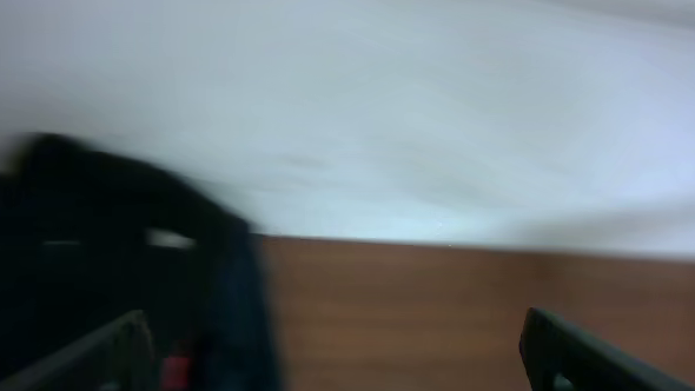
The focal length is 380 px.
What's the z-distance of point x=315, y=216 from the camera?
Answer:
458 mm.
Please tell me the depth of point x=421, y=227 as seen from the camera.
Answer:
491 mm.
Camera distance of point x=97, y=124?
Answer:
312 mm.
